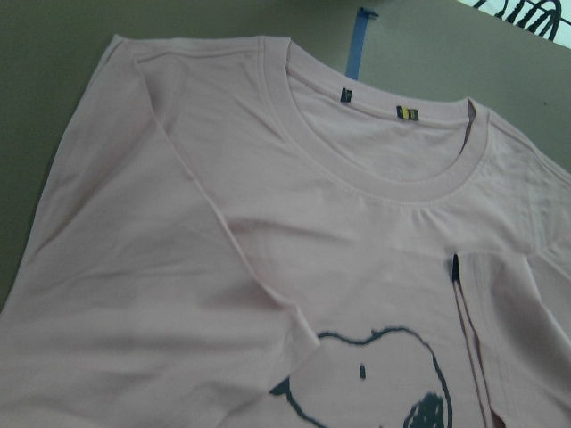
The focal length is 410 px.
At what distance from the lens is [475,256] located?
0.298m

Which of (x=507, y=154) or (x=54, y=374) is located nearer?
(x=54, y=374)

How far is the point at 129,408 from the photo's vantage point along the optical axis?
0.213 m

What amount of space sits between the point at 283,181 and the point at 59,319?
152mm

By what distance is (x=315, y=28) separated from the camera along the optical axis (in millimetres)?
320

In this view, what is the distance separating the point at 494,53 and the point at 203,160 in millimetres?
285

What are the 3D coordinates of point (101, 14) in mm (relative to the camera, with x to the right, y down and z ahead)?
(-121, -132, 271)

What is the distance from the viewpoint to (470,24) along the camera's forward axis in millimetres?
373

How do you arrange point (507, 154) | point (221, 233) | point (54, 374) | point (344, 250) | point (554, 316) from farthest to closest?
point (507, 154), point (554, 316), point (344, 250), point (221, 233), point (54, 374)

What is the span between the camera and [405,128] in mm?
318

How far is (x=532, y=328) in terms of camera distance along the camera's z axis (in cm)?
29.1

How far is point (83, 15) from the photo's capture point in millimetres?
267

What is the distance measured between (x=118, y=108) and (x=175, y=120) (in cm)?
3.5

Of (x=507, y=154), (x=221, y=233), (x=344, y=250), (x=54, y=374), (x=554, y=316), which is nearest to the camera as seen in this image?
(x=54, y=374)

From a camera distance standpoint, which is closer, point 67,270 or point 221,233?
point 67,270

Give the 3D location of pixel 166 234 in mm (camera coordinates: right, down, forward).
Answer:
(-70, 10, 244)

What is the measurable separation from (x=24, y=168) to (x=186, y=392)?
0.153m

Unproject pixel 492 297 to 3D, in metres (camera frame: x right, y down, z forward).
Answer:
(0.147, 0.057, 0.294)

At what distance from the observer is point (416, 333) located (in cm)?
27.3

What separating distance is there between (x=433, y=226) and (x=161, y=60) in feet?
0.723

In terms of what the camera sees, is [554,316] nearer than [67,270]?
No

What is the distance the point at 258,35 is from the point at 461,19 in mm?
196

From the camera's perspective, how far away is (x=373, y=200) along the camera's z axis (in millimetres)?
292
